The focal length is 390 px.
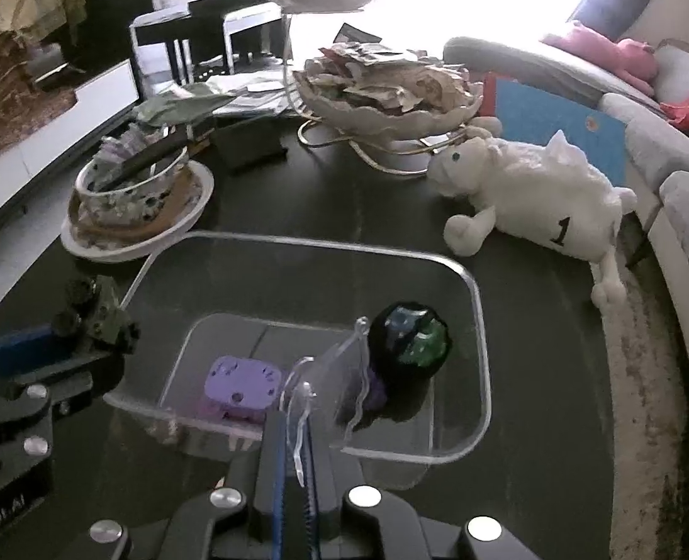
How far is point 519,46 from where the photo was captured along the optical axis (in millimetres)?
1421

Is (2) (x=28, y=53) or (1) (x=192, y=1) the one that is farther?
(1) (x=192, y=1)

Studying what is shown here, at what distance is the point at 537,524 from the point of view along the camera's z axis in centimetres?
22.6

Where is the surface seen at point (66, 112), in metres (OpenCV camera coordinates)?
(-0.995, -0.663, 1.068)

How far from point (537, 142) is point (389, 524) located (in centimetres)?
59.0

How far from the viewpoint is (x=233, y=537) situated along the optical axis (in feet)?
0.210

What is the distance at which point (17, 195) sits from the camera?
95.6cm

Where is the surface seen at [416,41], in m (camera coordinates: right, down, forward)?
(0.475, -1.434, 1.982)

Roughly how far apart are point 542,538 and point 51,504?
392 mm

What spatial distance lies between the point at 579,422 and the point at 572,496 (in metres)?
0.071

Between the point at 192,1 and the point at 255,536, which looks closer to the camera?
the point at 255,536

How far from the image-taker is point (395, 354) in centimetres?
27.0

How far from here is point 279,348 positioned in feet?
1.072

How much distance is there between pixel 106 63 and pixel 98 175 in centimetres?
136.1

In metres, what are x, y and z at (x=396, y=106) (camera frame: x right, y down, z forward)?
(0.070, -0.217, 0.447)

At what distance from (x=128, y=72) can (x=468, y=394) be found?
69.69 inches

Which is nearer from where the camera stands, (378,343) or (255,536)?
(255,536)

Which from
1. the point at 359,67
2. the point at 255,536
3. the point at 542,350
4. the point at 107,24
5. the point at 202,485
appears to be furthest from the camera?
the point at 107,24

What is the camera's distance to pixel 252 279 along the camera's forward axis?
314 millimetres

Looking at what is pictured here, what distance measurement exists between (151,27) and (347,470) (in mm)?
2357

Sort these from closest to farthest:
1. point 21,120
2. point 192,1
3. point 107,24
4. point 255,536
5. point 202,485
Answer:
point 255,536 < point 202,485 < point 21,120 < point 107,24 < point 192,1

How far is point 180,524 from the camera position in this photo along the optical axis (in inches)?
2.42

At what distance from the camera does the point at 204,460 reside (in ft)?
0.828
